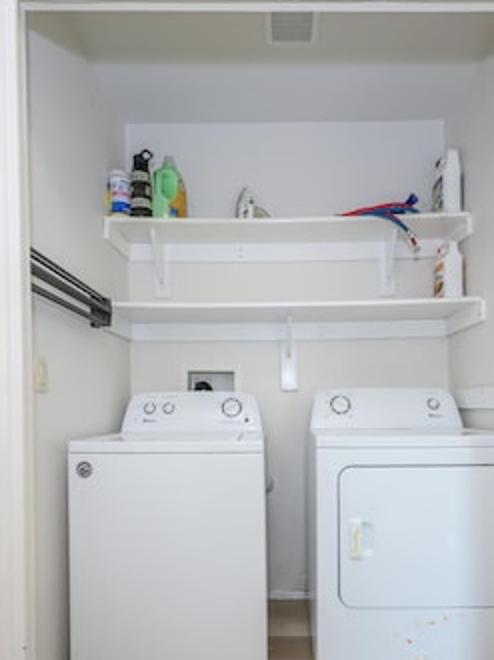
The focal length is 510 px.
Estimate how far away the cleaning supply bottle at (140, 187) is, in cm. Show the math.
Endpoints: (141, 149), (141, 216)
Real size ≈ 28.1 cm
Apparent size = 216 - 149 = 67 px
Depth = focal length · real size / apparent size = 510 · 28.1 / 67 = 213.9 cm
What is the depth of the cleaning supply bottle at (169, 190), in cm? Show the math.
Endpoints: (167, 156), (167, 218)
Real size ≈ 26.1 cm
Apparent size = 218 - 156 = 62 px
Depth = focal length · real size / apparent size = 510 · 26.1 / 62 = 214.7 cm
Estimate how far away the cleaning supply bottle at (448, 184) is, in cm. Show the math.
Endpoints: (450, 148), (449, 212)
Real size ≈ 26.5 cm
Apparent size = √((450 - 449)² + (212 - 148)²) = 64 px
Depth = focal length · real size / apparent size = 510 · 26.5 / 64 = 211.2 cm
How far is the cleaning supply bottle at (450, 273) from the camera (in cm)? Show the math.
Endpoints: (449, 241), (449, 298)
Real size ≈ 23.4 cm
Apparent size = 298 - 241 = 57 px
Depth = focal length · real size / apparent size = 510 · 23.4 / 57 = 209.4 cm
